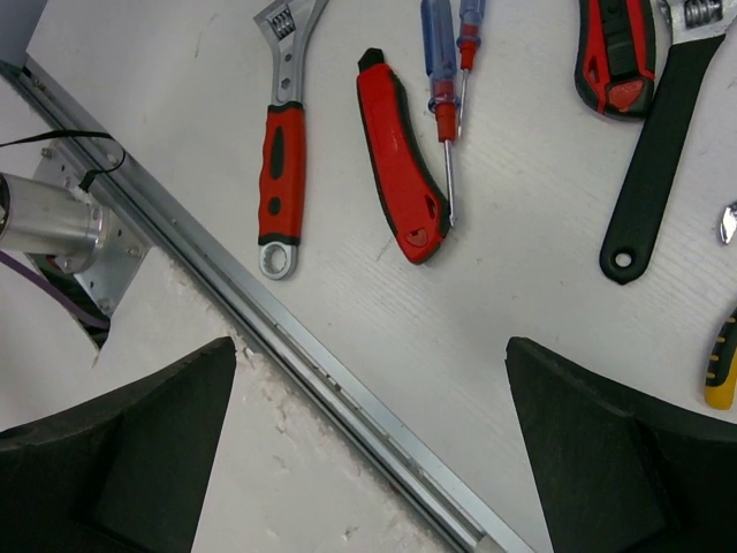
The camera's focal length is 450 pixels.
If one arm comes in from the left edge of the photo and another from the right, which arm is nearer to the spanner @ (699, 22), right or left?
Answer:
right
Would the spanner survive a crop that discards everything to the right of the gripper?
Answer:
no
